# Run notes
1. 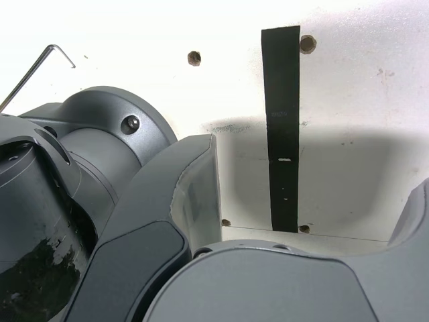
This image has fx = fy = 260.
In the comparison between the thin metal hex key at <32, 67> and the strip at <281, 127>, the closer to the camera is the strip.
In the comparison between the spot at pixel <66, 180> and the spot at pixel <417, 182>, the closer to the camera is the spot at pixel <66, 180>.
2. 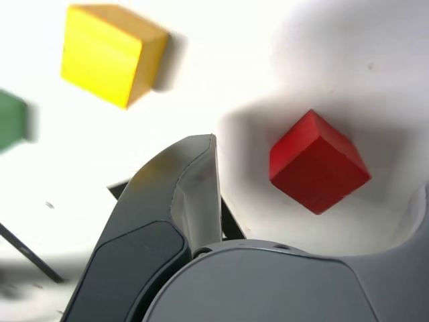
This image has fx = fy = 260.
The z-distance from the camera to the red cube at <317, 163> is 0.143 m.
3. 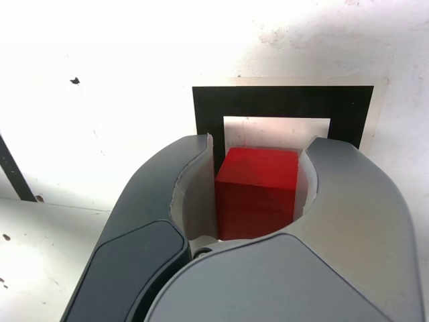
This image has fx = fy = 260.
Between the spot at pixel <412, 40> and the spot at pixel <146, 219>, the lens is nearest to the spot at pixel <146, 219>.
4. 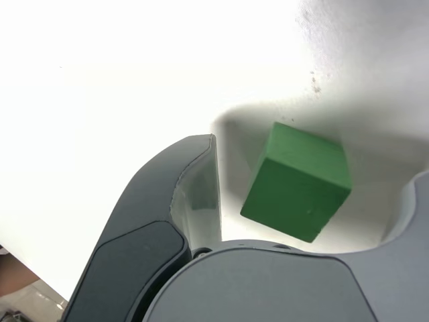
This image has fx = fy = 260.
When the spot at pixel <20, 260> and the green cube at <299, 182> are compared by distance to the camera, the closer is the green cube at <299, 182>.
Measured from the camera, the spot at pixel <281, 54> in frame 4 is 0.127 m away.
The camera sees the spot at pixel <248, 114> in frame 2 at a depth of 0.179 m.
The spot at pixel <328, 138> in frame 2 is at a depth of 0.141 m.
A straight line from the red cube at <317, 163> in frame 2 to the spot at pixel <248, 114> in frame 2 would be 0.059 m long.
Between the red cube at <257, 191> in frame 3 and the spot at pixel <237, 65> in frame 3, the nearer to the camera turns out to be the red cube at <257, 191> in frame 3.
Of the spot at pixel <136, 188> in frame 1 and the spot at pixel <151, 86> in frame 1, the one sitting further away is the spot at pixel <151, 86> in frame 1.
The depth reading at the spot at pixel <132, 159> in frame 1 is 0.177 m.
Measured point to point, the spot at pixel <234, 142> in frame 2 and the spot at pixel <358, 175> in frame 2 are 0.083 m apart.
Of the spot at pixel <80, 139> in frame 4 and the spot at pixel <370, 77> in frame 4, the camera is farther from the spot at pixel <80, 139> in frame 4.
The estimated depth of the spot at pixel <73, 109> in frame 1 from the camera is 0.178 m.
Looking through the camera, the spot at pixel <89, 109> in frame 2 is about 0.200 m away.
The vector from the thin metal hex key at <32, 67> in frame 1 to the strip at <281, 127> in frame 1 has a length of 0.184 m.
